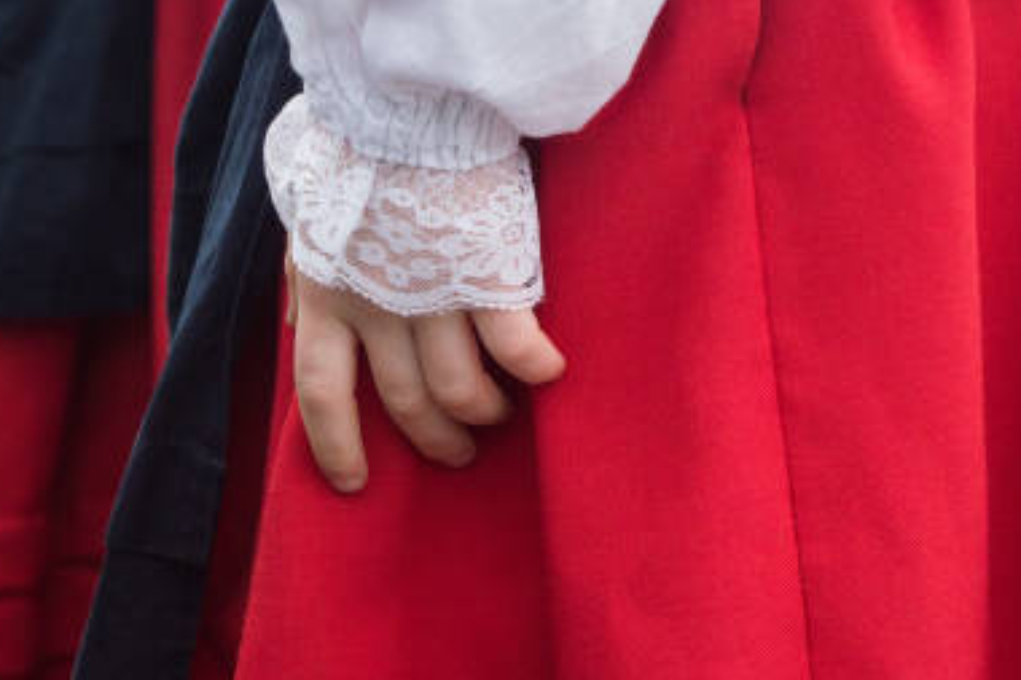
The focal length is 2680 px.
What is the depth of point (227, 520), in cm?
100.1
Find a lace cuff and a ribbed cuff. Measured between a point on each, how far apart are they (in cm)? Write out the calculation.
Lace cuff: pixel (404, 221), depth ~ 86.0 cm
Ribbed cuff: pixel (415, 124), depth ~ 85.4 cm
Gap across the image ~ 3.1 cm
Depth gap = 86.0 - 85.4 = 0.6 cm
Distance = sqrt(gap across the image**2 + depth gap**2) = sqrt(3.1**2 + 0.6**2) = 3.2 cm
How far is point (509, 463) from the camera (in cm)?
91.5
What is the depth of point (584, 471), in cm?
88.1
